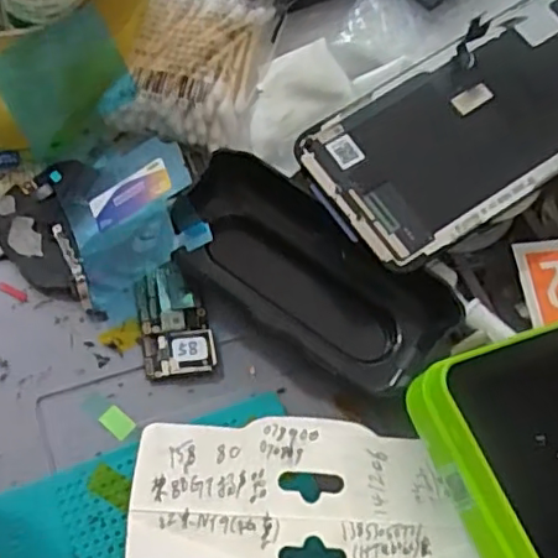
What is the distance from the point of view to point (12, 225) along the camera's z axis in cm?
27.7

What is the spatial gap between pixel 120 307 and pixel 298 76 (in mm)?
122

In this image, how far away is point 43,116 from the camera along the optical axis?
29.0cm

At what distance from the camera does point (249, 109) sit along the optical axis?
310 millimetres

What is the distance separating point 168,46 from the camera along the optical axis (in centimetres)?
30.0

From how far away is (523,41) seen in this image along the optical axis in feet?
1.005

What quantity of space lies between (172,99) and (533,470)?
7.56 inches

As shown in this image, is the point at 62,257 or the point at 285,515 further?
the point at 62,257

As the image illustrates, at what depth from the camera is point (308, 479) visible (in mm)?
240

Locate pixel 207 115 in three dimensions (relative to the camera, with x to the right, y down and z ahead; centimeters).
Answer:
(-3.1, -6.9, 30.2)

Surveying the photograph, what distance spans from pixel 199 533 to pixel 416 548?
72 mm

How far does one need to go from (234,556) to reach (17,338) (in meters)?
0.113

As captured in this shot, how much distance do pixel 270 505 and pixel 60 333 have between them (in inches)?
3.99

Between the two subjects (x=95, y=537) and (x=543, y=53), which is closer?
(x=95, y=537)

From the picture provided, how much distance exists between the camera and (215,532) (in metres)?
0.227

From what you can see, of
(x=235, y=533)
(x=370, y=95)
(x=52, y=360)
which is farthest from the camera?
(x=370, y=95)

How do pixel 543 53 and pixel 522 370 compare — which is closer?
pixel 522 370

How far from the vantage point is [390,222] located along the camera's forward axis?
27.0 centimetres

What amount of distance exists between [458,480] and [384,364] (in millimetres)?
59

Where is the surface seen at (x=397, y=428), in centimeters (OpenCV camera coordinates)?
(4.0, 5.2, 25.3)

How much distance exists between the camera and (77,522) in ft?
0.760

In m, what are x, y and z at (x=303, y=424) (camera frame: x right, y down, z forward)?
(0.008, 0.050, 0.246)

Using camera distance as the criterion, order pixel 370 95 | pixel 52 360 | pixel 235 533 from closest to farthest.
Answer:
pixel 235 533 < pixel 52 360 < pixel 370 95
